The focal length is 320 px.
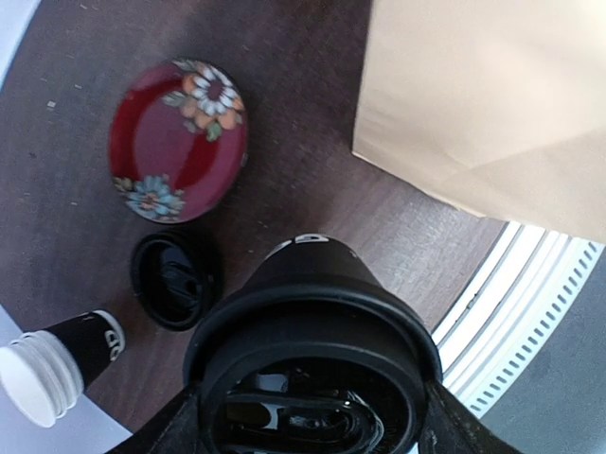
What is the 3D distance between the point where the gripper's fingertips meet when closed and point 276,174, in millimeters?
218

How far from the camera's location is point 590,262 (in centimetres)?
25.3

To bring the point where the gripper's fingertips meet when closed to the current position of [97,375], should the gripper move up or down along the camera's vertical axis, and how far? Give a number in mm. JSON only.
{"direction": "down", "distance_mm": 97}

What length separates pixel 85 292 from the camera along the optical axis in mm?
326

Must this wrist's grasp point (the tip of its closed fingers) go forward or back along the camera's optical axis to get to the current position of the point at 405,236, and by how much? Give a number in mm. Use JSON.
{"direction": "forward", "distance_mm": 183}

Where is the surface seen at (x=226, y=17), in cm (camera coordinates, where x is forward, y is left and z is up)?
(25.9, 8.5, 21.9)

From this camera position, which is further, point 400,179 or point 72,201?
point 72,201

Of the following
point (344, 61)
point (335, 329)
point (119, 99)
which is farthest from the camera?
point (119, 99)

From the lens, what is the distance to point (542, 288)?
26.5cm

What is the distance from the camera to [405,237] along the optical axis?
0.904ft

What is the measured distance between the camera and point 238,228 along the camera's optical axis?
11.44 inches

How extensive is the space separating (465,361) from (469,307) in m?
0.061

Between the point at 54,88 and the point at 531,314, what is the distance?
626 millimetres

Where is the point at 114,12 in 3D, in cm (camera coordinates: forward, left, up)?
(26.8, 23.8, 27.0)

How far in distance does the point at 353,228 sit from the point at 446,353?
159mm

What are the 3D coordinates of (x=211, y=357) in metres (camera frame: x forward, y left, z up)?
(0.086, 0.029, -0.036)

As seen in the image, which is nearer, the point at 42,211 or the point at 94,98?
the point at 94,98

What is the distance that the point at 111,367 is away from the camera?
340 mm

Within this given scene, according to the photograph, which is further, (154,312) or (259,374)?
(154,312)

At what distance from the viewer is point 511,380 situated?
28.3 cm

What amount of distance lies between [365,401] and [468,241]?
0.755 feet

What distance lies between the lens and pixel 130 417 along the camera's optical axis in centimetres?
35.3

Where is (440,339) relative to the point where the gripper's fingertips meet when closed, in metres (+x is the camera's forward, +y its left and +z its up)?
(0.192, -0.126, -0.048)

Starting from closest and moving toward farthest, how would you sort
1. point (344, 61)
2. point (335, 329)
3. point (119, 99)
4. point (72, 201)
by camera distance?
point (335, 329) → point (344, 61) → point (119, 99) → point (72, 201)

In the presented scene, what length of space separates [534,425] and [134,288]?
1.608ft

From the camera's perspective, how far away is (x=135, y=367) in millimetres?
334

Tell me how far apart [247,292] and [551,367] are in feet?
1.233
